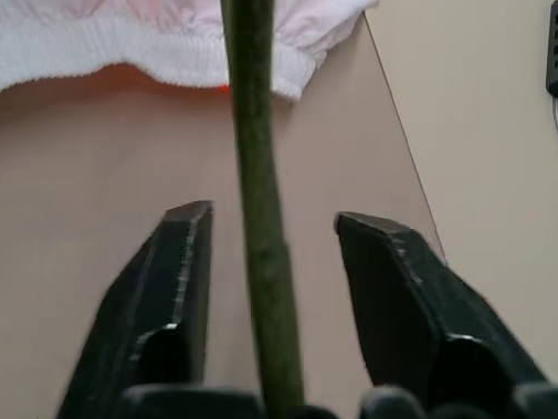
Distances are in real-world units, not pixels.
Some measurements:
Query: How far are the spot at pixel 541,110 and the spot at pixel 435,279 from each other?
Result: 45.3 centimeters
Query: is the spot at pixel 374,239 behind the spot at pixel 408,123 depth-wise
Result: No
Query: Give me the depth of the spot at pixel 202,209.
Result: Approximately 8.0 centimeters.
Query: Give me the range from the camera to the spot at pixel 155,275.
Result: The spot at pixel 155,275 sits about 6.5 centimeters away.
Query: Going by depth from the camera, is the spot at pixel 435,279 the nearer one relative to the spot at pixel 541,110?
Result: Yes
